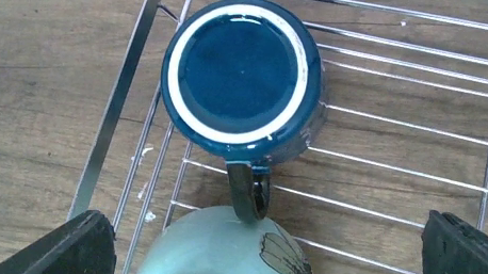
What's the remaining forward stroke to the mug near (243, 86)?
About 11.4 centimeters, forward only.
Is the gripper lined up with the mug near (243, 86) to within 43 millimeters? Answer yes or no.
yes
